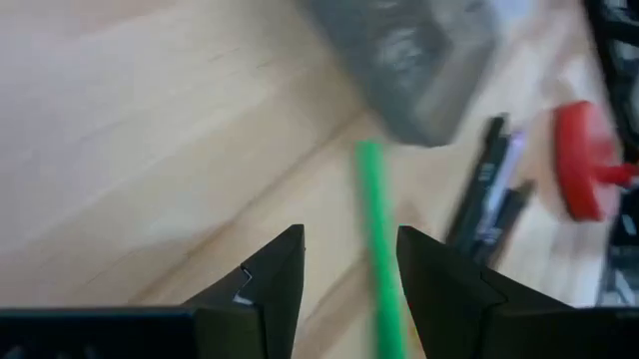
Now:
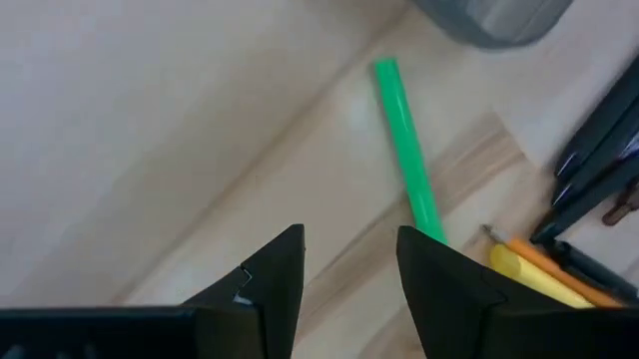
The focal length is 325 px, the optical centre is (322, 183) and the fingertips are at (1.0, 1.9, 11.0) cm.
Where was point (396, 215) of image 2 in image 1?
[361, 269]
